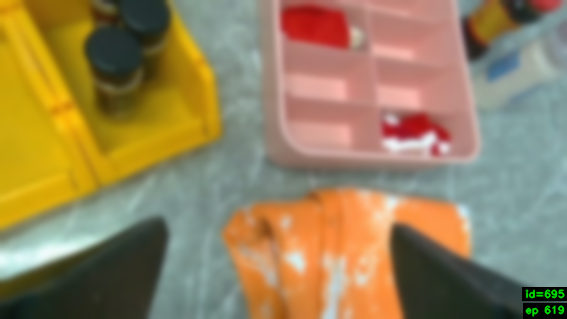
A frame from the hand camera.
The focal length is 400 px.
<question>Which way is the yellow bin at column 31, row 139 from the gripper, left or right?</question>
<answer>The yellow bin at column 31, row 139? left.</answer>
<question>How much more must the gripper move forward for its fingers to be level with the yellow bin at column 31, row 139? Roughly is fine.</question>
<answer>About 17 cm.</answer>
